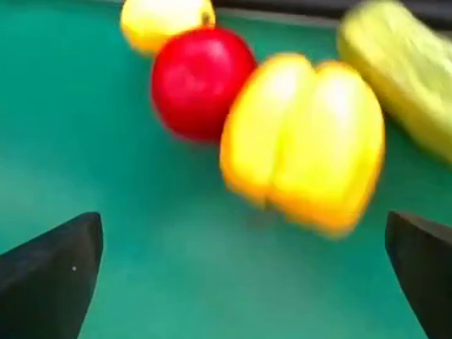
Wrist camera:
<question>If the yellow pepper at x=303, y=133 gets towed away from the middle of the image, which side goes first, left or right?</question>
<answer>right</answer>
<question>Would pushing the yellow pepper at x=303, y=133 away from the red apple send it rightward in this image?</question>
<answer>yes</answer>
